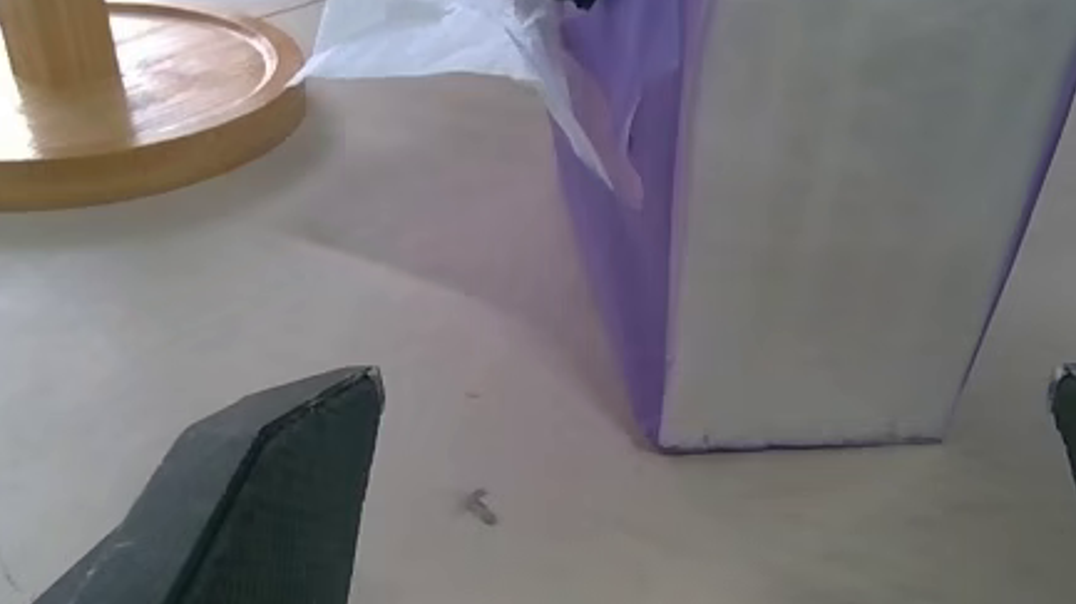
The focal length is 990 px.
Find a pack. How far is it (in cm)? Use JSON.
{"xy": [821, 162], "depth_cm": 14.6}
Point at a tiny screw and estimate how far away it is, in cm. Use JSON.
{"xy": [480, 508], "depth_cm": 15.1}
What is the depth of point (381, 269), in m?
0.210
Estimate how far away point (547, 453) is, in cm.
16.4
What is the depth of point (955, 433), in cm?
17.9
